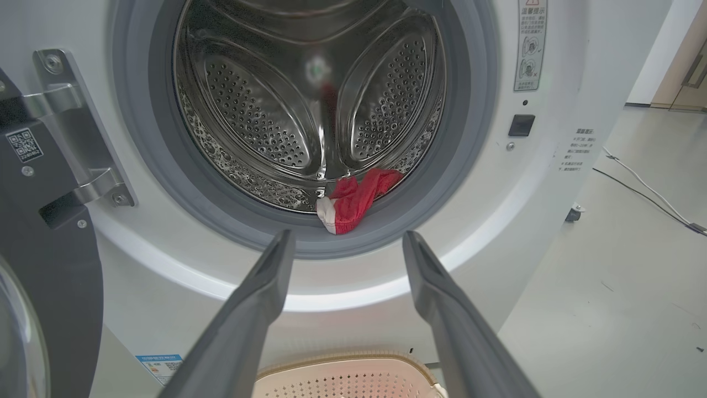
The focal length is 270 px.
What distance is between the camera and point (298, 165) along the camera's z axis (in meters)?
0.613

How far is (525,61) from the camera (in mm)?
230

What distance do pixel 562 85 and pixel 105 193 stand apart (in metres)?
0.432

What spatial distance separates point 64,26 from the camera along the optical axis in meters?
0.184

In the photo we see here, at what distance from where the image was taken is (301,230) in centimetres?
33.1

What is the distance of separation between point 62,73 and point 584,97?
17.62 inches

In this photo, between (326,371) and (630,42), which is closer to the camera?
(630,42)

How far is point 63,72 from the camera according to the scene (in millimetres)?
200

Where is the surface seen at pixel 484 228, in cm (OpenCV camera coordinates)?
(15.9, 2.1, 32.6)

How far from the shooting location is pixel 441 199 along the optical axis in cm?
31.3

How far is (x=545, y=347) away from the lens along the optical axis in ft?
2.176

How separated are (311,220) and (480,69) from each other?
0.232 m

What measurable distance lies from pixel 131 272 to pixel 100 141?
0.164 meters

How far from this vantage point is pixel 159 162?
0.260 m

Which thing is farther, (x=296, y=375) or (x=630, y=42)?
(x=296, y=375)

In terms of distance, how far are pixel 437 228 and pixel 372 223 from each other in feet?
0.261

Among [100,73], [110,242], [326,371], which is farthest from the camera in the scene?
[326,371]

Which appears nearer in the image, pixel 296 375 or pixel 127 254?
pixel 127 254

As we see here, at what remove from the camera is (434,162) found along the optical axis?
295mm

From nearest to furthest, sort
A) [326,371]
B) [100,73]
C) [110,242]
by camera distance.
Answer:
1. [100,73]
2. [110,242]
3. [326,371]

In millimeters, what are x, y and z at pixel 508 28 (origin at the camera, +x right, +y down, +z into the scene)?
(128, -152, 216)

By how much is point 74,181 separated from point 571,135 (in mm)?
453

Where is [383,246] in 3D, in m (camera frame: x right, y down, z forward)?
(0.039, 0.045, 0.346)
